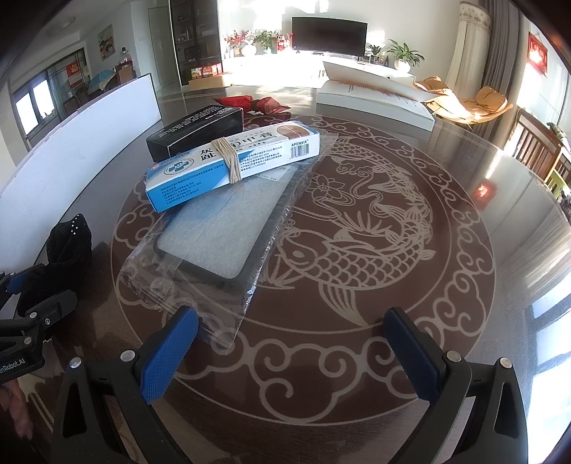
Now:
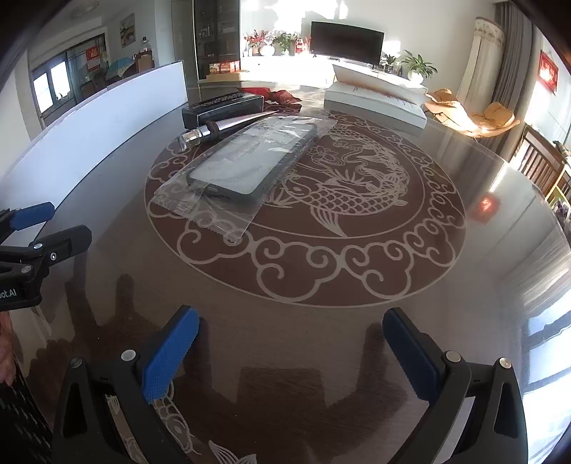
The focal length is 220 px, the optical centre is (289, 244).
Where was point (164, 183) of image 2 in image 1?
[132, 251]
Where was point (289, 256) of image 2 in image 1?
[298, 365]
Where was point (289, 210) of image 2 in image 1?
[291, 292]
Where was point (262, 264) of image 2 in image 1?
[265, 380]
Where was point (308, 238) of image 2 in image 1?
[319, 337]
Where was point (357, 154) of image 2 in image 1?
[367, 182]
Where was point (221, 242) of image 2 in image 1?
[210, 348]
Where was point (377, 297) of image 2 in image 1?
[403, 399]
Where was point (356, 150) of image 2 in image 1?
[365, 176]
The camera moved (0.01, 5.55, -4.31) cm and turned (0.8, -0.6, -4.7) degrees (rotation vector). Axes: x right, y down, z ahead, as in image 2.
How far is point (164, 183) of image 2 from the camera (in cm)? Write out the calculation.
Match in image 1: (132, 251)
Lens distortion: too large to triangulate
Estimated depth ~ 17.8 cm
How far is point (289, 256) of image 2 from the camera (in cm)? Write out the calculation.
Match in image 1: (298, 365)
Lens distortion: too large to triangulate
Estimated depth ~ 14.1 cm
